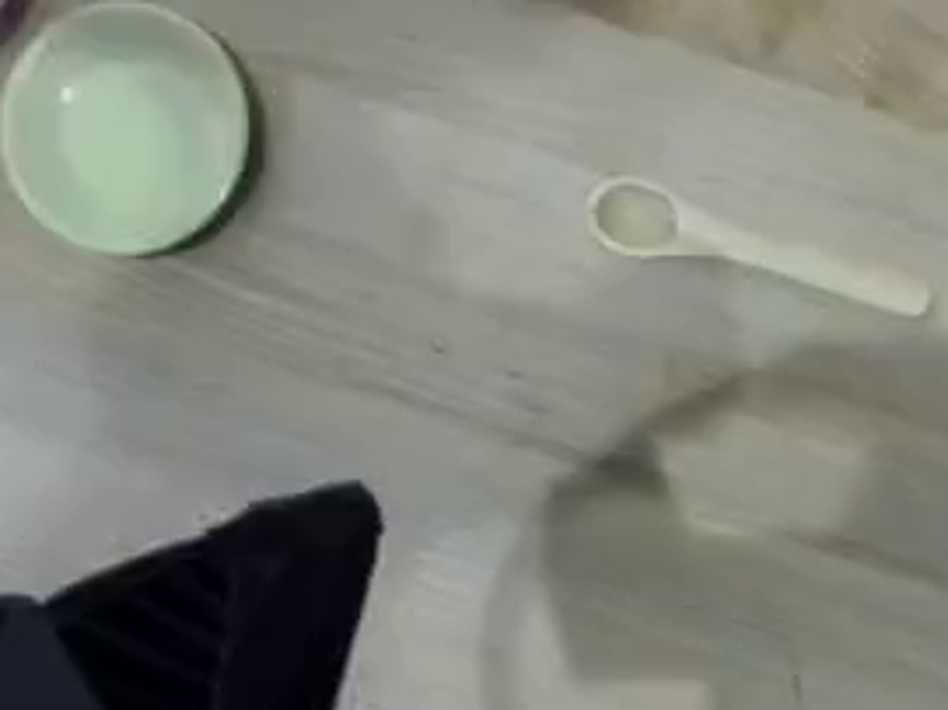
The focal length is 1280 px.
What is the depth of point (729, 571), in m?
0.407
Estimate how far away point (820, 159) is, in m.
0.404
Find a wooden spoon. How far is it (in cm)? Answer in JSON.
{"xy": [753, 243], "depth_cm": 40.4}
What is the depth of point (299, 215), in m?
0.411
